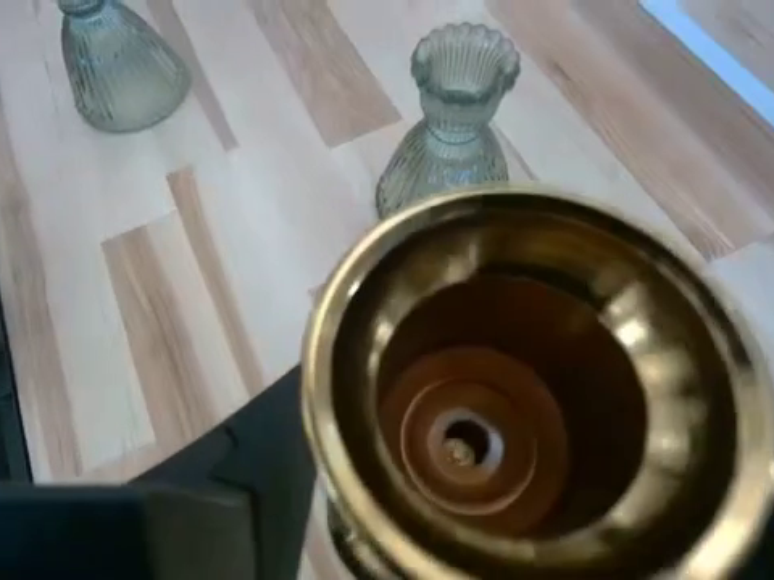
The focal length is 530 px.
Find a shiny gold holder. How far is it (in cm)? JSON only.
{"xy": [540, 408], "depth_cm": 8.2}
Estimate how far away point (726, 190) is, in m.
0.26
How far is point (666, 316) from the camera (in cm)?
6.6
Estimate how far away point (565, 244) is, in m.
0.07
